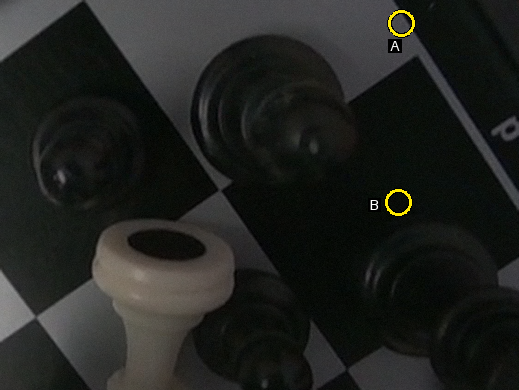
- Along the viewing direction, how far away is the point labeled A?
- 0.099m.
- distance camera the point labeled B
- 0.103m.
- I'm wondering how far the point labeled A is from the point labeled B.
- 0.024m.
